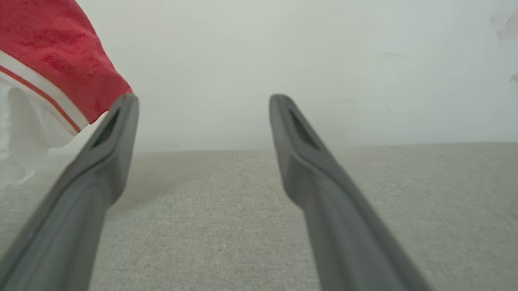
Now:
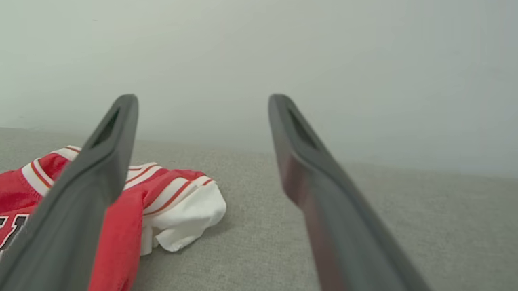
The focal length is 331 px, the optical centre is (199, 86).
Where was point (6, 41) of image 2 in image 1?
out of view
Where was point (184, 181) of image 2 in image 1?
hidden
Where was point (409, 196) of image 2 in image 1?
hidden
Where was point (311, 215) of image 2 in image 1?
on the gripper
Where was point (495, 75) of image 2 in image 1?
[393, 56]
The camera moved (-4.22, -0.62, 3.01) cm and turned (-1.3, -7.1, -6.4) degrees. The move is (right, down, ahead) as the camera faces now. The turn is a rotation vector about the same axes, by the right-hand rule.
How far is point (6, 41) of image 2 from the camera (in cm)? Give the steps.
Match in image 1: out of view, so can't triangulate
Estimated depth ≈ 72.9 cm
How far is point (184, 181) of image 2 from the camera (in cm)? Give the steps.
Match in image 1: hidden, so can't triangulate
Estimated depth ≈ 29.9 cm
